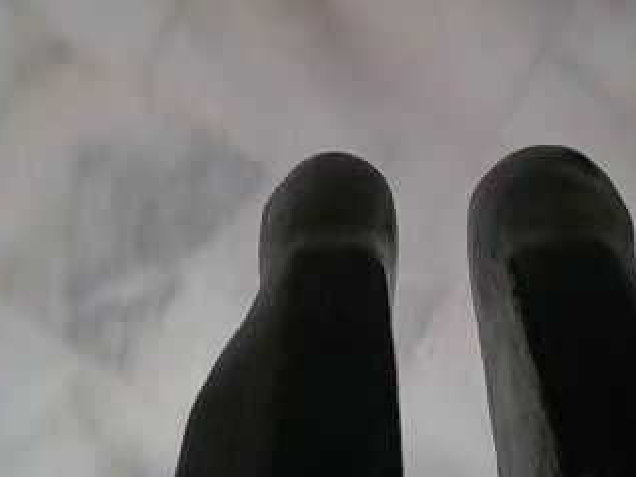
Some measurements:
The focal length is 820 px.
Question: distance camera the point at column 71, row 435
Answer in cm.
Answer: 80 cm

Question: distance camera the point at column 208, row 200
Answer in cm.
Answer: 69 cm

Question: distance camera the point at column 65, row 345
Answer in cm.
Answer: 77 cm

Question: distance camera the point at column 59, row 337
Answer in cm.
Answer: 78 cm

